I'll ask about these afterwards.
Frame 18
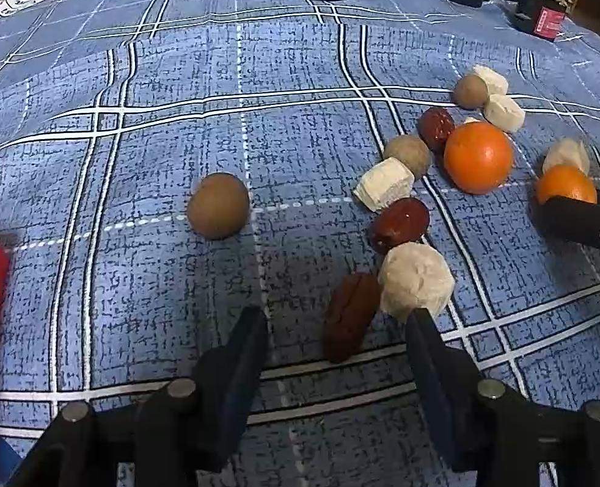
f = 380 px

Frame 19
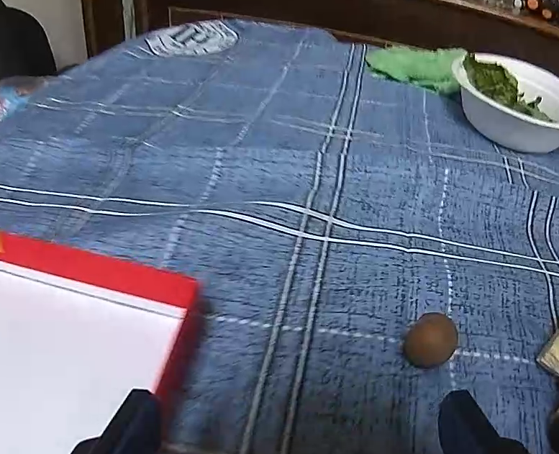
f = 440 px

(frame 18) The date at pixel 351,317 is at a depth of 12.1 cm.
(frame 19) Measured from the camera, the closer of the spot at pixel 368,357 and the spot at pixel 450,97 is the spot at pixel 368,357.
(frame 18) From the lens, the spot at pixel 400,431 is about 10.9 cm away.
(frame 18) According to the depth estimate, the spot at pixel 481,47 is 24.0 cm from the camera.
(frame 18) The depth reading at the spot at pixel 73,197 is 15.7 cm.
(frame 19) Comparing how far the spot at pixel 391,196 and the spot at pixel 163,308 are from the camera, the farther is the spot at pixel 391,196.
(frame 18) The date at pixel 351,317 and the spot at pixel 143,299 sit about 7.6 cm from each other.
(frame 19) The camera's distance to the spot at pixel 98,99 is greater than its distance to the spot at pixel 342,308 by 20.2 cm.
